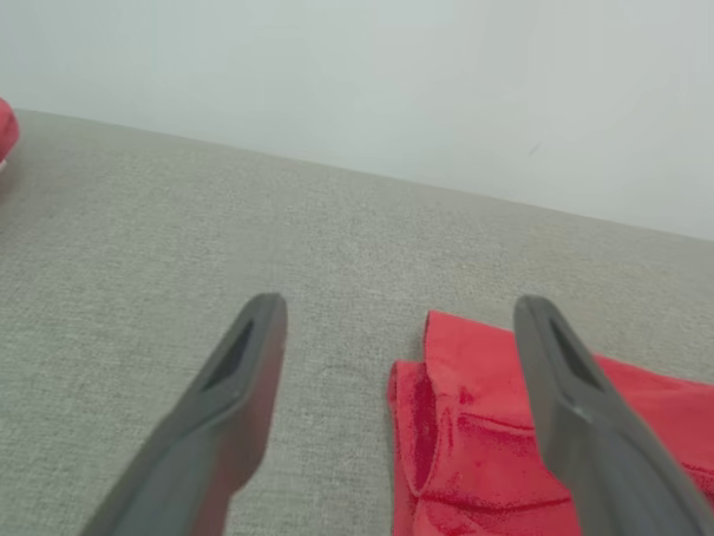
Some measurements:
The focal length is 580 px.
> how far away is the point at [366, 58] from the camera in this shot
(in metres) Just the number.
0.581
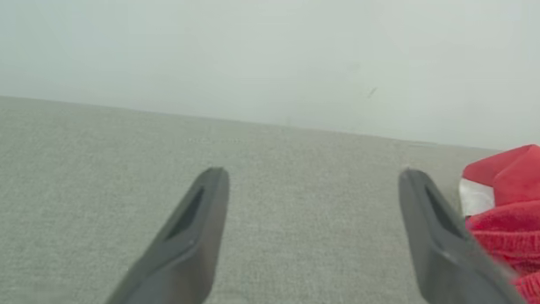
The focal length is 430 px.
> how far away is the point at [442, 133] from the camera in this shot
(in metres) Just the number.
0.682
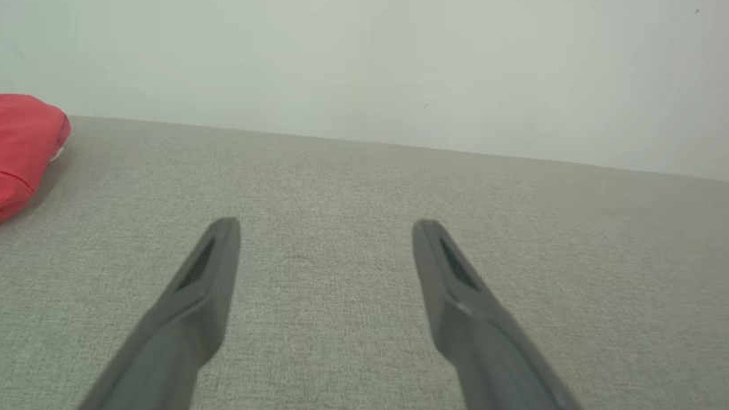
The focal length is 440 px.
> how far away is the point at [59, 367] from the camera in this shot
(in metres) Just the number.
0.186
